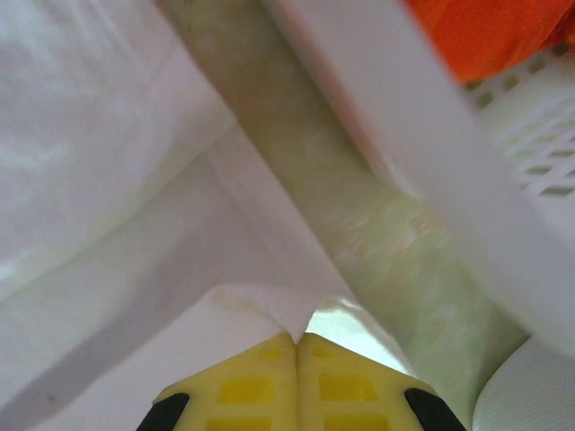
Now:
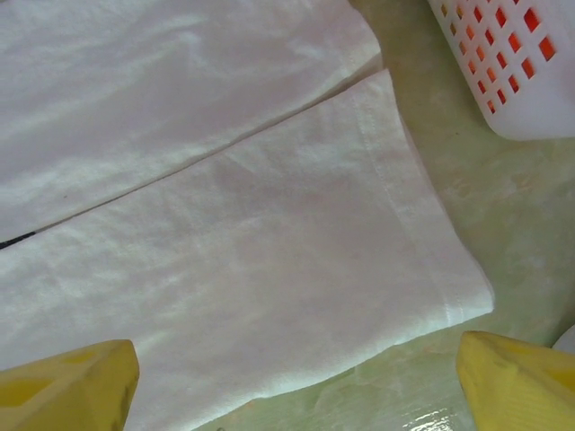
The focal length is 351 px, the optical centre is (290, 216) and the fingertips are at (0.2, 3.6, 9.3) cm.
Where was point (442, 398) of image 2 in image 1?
out of view
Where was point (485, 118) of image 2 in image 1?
[372, 168]
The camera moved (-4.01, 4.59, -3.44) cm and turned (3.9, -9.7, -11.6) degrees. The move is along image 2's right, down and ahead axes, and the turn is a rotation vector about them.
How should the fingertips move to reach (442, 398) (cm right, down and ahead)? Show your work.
In image 1: out of view, so can't triangulate
Estimated depth ≈ 16.8 cm
Right of the camera ≈ 7.4 cm
Down from the camera ≈ 8.8 cm
Offset = (right, down, depth) - fingertips = (7.4, 8.8, 16.8) - (0.2, 3.6, 9.3) = (7.2, 5.2, 7.5) cm
Between the fingers? no
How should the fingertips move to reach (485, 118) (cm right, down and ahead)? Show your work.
In image 1: (372, 168)
Lens distortion: small
Corrected for the turn = (372, 168) rotated by (-3.9, 9.7, 11.6) degrees = (443, 215)
Disparity in y = 215 - 118 = 97 px
Pixels from centre = 215 - 216 = -1 px
Depth = (focal length * move down - pixels from centre * move ahead) / disparity = (351 * 4.59 - (-1) * (-3.44)) / 97 = (1611.09 - 3.44) / 97 = 1607.65 / 97 = 16.6 cm
Right of the camera ≈ 9.4 cm
Down from the camera ≈ -4.7 cm
Offset = (right, down, depth) - fingertips = (9.4, -4.7, 16.6) - (0.2, 3.6, 9.3) = (9.2, -8.3, 7.3) cm
Between the fingers? no
